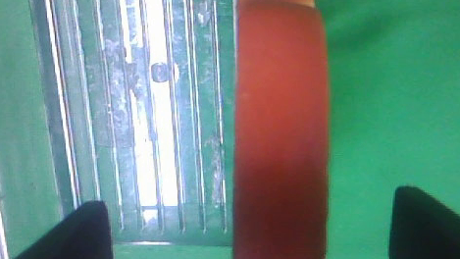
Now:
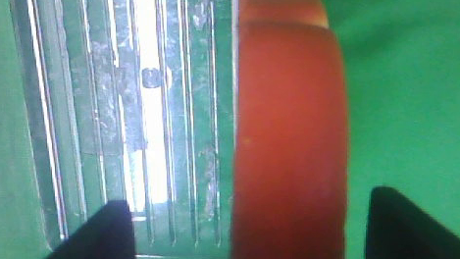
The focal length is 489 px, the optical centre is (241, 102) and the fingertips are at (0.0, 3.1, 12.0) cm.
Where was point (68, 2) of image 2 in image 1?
[83, 3]
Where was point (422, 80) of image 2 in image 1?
[412, 70]
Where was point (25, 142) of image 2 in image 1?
[43, 136]
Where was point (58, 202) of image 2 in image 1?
[74, 193]
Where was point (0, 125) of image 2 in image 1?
[21, 119]
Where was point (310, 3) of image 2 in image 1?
out of view
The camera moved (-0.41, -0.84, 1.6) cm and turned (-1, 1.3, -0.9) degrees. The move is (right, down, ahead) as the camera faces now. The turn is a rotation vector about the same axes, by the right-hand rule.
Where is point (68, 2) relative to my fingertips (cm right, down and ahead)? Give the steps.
Same point in image 1: (83, 3)
Lens distortion: small
Without the rotation = (83, 3) rotated by (1, -1.3, 0.9) degrees = (72, -9)
Shift in y = -9 − 2 = -11 px
Pixels from centre = -9 − 102 = -111 px
Depth = (focal length × move down − pixels from centre × move ahead) / shift = (489 × (-0.84) − (-111) × 1.6) / (-11) = (-410.76 − (-177.6)) / (-11) = -233.16 / (-11) = 21.2 cm
Right of the camera = (x − centre x) × depth / focal length = (68 − 241) × 21.2 / 489 = -7.5 cm
Down from the camera = (y − centre y) × depth / focal length = (2 − 102) × 21.2 / 489 = -4.3 cm
Offset = (right, down, depth) − fingertips = (-7.5, -4.3, 21.2) − (0.0, 3.1, 12.0) = (-7.5, -7.4, 9.2) cm
If I closed now, would that point be between the fingertips? no
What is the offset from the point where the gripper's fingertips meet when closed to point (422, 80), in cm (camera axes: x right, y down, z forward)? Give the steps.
Same point in image 1: (412, 70)
Lens distortion: small
Without the rotation = (412, 70) rotated by (1, -1.3, 0.9) degrees = (400, 64)
Shift in x = 400 − 422 = -22 px
Pixels from centre = 400 − 241 = 159 px
Depth = (focal length × move right − pixels from centre × move ahead) / shift = (489 × (-0.41) − 159 × 1.6) / (-22) = (-200.49 − 254.4) / (-22) = -454.89 / (-22) = 20.7 cm
Right of the camera = (x − centre x) × depth / focal length = (422 − 241) × 20.7 / 489 = 7.7 cm
Down from the camera = (y − centre y) × depth / focal length = (80 − 102) × 20.7 / 489 = -0.9 cm
Offset = (right, down, depth) − fingertips = (7.7, -0.9, 20.7) − (0.0, 3.1, 12.0) = (7.7, -4.0, 8.7) cm
If I closed now, would that point be between the fingertips? no
